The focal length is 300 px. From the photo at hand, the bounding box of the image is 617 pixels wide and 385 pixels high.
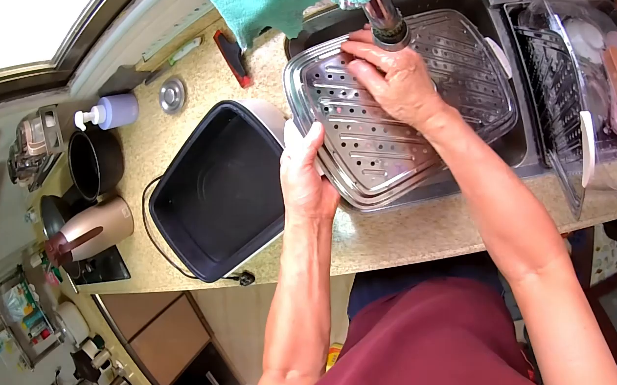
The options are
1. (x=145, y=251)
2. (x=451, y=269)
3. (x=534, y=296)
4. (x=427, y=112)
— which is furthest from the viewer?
(x=145, y=251)

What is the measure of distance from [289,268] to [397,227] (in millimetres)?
253

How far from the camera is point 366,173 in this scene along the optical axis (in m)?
0.371

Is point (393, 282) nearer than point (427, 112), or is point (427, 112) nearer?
point (427, 112)

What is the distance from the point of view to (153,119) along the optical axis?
0.668 metres

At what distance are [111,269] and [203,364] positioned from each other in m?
1.076

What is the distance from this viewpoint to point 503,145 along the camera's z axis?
54.0 centimetres

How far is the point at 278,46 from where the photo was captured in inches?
19.97

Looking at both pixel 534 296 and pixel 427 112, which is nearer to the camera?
pixel 534 296

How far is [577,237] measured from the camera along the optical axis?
102.1 centimetres

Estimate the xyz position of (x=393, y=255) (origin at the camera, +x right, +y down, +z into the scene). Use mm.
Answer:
(161, 119, 550)

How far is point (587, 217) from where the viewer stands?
1.245 feet

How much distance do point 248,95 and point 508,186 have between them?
18.53 inches

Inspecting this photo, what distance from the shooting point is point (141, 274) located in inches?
35.03

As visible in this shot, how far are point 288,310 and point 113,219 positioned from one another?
0.673 metres

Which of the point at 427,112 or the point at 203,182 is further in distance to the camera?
the point at 203,182

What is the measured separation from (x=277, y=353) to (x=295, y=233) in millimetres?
159

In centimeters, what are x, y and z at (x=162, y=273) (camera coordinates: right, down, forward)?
(-45.5, 23.9, 83.4)

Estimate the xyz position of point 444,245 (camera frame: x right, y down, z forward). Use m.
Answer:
(0.247, 0.094, 0.504)

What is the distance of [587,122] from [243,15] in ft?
1.211

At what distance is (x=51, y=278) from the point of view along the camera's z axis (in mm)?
1361

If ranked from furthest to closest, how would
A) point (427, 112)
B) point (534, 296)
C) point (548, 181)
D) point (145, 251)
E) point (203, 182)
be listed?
point (145, 251) → point (203, 182) → point (548, 181) → point (427, 112) → point (534, 296)

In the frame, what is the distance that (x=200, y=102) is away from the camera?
1.977 feet
